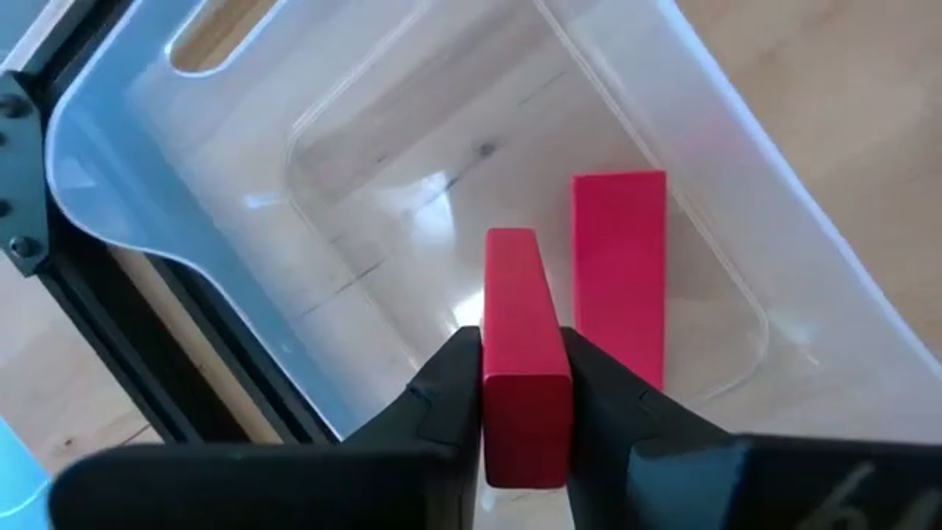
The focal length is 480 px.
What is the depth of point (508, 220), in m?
0.179
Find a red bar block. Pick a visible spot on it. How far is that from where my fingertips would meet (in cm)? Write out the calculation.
Where the fingertips would meet: pixel (518, 352), depth: about 11.0 cm
Red bar block: pixel (527, 377), depth: about 7.9 cm
Forward = object depth - fingertip depth = 7.9 - 11.0 = -3.1 cm
Right of the fingertips: about -0.1 cm
Down from the fingertips: about -0.1 cm
Total distance = sqrt(forward^2 + right^2 + down^2) = sqrt((-3.1)^2 + (-0.1)^2 + (-0.1)^2) = 3.1 cm
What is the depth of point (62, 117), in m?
0.113
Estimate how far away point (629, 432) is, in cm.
6.6
